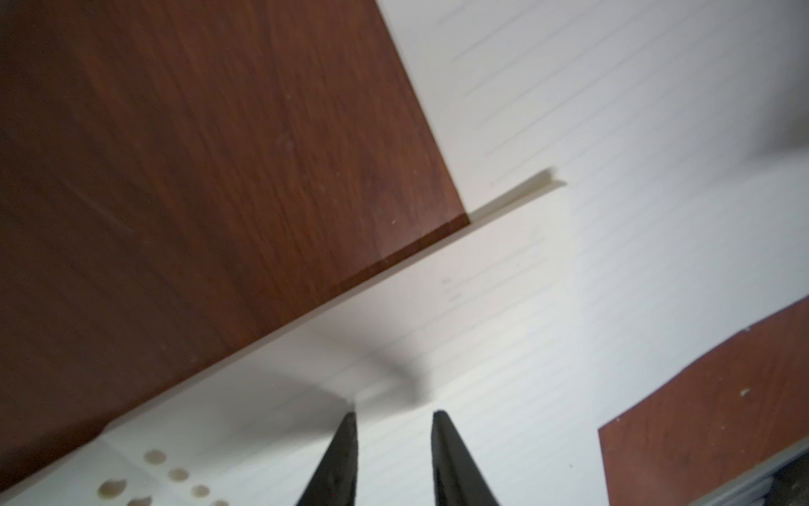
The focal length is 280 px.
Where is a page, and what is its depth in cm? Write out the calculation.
Position in the image: (453, 336)
Endpoints: (148, 402), (575, 344)
Apparent size = √((575 − 148)² + (402 − 344)²) = 431 px
True size ≈ 15.1 cm
Distance from the camera = focal length × true size ÷ apparent size = 280 × 15.1 ÷ 431 = 9.8 cm
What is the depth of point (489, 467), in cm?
13.3
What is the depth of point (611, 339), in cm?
12.0
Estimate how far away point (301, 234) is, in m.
0.078
